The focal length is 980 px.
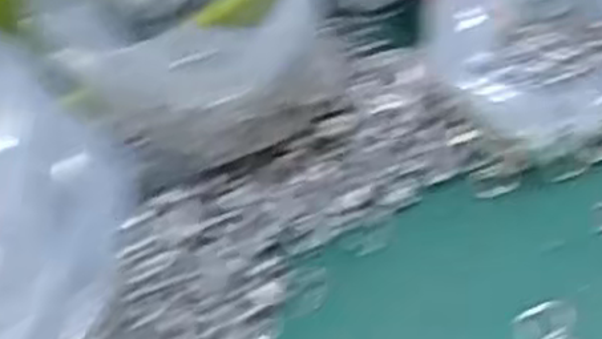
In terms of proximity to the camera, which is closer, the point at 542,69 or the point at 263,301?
the point at 263,301

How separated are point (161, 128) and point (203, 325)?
10.4 centimetres

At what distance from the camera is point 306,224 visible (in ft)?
1.861

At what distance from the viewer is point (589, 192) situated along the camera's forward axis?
1.800 ft

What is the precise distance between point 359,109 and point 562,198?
135 mm

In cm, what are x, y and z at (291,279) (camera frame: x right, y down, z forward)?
(-0.4, 6.0, 54.1)

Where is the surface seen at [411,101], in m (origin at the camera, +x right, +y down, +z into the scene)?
(0.067, -0.041, 0.596)

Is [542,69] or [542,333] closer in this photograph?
[542,333]

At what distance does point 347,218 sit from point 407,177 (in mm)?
46

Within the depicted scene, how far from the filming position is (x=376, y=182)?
0.584 m

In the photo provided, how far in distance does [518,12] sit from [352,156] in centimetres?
13.7

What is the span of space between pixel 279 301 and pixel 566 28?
9.88 inches

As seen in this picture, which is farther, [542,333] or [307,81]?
[307,81]

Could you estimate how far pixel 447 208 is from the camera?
1.867 feet

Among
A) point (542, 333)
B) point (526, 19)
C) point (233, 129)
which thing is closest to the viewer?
point (542, 333)

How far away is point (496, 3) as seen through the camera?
588mm

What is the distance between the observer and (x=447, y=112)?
59.5cm

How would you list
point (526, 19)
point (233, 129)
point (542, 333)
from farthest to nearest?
point (526, 19) > point (233, 129) > point (542, 333)

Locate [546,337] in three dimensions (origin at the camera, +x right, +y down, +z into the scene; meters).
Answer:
(0.122, 0.084, 0.481)

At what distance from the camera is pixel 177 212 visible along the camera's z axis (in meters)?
0.543

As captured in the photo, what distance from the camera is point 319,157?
593 millimetres

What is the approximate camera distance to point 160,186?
543 mm

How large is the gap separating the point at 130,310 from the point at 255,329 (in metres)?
0.063
